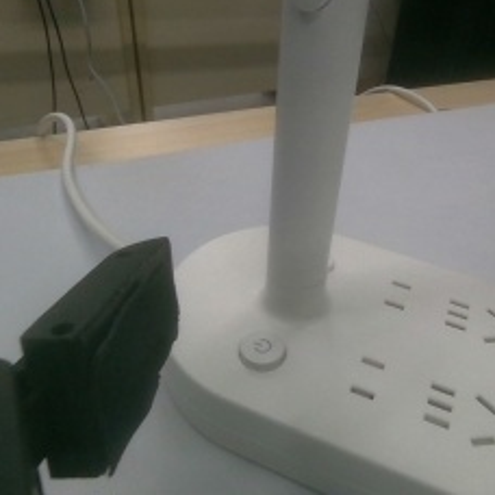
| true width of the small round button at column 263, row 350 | 15 mm |
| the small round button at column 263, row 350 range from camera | 159 mm |
